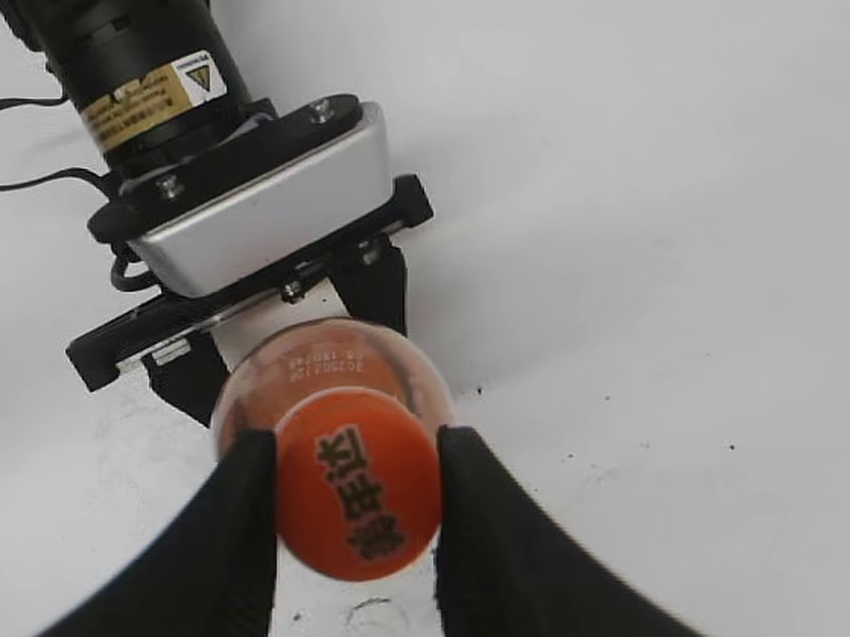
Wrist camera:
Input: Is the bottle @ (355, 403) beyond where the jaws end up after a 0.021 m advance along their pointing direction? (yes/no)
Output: no
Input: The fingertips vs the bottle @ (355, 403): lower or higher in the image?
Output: lower
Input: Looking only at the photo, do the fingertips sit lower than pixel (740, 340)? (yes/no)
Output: yes
